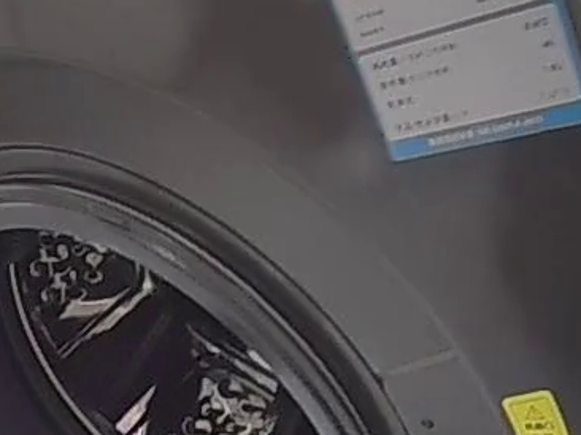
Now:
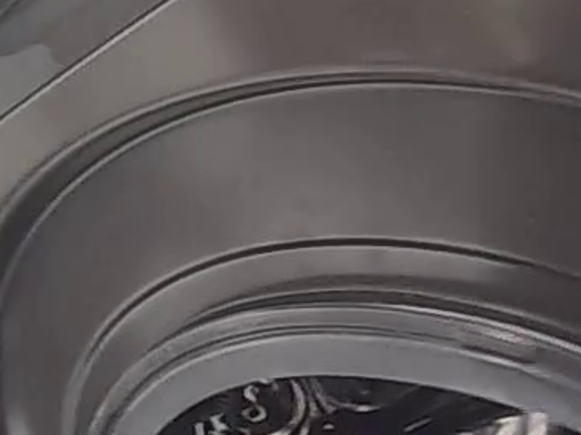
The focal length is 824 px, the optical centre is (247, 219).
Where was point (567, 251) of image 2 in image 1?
[149, 170]
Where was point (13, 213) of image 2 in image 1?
out of view
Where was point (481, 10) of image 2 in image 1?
[85, 31]
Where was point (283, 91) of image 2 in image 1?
[0, 61]
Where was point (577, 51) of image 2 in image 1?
[130, 60]
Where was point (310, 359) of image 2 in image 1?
[29, 221]
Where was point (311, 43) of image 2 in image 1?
[10, 37]
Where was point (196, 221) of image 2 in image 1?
out of view
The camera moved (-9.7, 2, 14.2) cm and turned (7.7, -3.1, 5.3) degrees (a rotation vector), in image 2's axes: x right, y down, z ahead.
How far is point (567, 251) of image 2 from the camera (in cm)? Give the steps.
Match in image 1: (149, 170)
Lens distortion: too large to triangulate
Depth by eye ≈ 18.7 cm
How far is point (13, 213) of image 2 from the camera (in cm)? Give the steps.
Match in image 1: out of view, so can't triangulate
Depth by eye ≈ 27.5 cm
